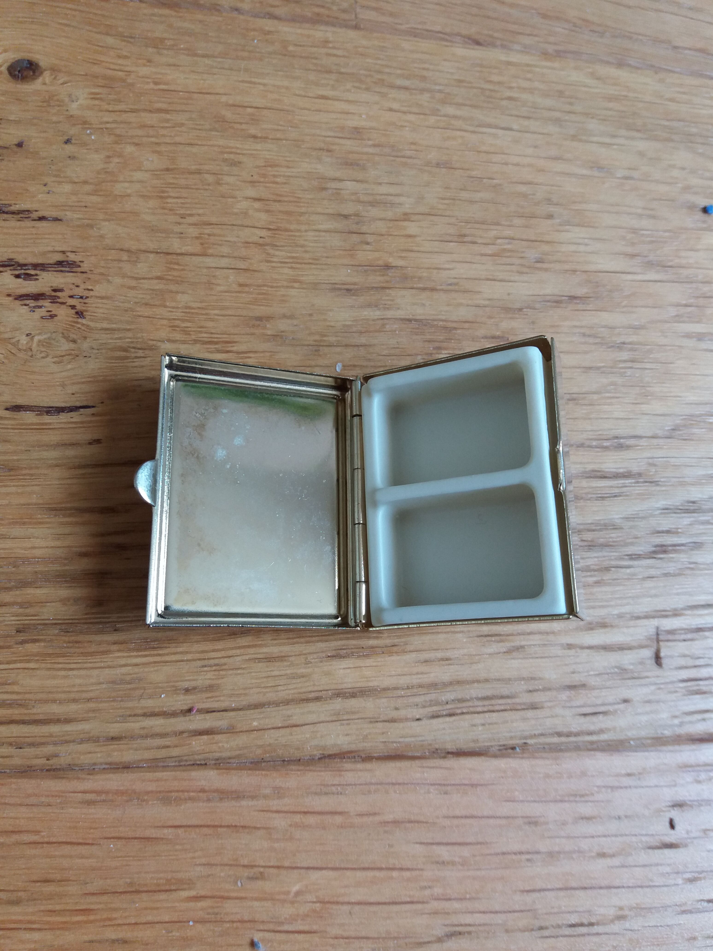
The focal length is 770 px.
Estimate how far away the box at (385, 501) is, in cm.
14.2
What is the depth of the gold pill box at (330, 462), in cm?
14.2
